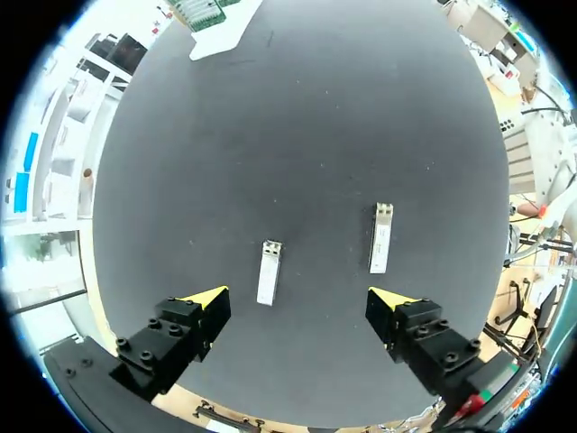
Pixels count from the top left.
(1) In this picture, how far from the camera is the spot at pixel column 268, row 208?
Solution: 15.4 centimeters.
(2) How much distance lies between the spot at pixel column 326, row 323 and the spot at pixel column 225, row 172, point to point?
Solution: 16.1 centimeters.
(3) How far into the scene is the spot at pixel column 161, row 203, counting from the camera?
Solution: 17.1 centimeters.
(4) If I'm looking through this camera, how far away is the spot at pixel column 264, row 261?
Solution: 15.0 centimeters.
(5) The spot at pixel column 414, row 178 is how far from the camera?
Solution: 13.9 centimeters.
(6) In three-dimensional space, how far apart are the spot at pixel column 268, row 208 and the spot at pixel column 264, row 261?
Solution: 4.3 centimeters.
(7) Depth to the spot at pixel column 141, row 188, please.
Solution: 17.7 centimeters.
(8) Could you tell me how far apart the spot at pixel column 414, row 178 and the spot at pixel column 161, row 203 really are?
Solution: 25.4 centimeters.
